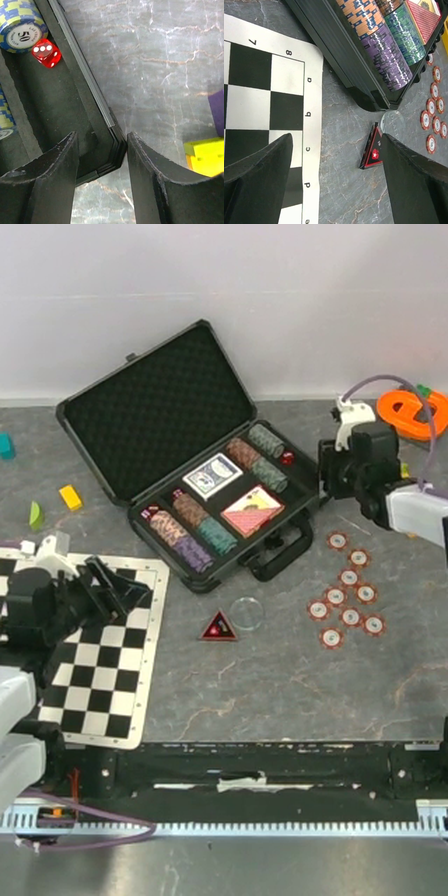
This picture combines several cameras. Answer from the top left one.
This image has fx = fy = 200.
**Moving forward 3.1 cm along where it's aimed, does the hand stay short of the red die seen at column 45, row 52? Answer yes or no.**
Yes

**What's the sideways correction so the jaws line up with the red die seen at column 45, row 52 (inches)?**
left by 1.8

